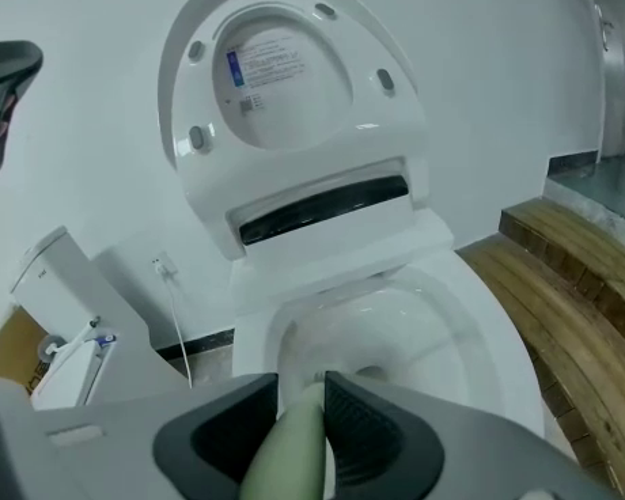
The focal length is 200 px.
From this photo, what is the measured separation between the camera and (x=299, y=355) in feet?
1.203

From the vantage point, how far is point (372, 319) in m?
0.403

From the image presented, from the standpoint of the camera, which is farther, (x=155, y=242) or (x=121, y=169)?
(x=155, y=242)

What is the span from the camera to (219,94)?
0.285 m

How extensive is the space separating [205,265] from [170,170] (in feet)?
0.940

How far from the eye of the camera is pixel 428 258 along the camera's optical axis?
325 millimetres

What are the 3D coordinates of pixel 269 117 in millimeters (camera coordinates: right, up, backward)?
(-74, 242, -337)

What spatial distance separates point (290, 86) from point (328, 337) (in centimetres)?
49.6

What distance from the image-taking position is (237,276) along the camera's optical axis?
0.349 m

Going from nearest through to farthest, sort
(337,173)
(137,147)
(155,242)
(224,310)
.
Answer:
(337,173) < (137,147) < (155,242) < (224,310)

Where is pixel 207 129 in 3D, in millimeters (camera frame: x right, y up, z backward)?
(-153, 182, -263)

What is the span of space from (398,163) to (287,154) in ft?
0.603

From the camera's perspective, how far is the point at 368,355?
1.309 ft

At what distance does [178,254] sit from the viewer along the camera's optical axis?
1.757 ft

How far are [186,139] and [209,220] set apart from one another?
0.132 meters

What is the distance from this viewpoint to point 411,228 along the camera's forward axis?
345 millimetres

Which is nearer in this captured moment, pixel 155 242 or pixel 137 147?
pixel 137 147

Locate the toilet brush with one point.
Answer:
[283, 488]

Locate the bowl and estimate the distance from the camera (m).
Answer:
[416,326], 0.354 m
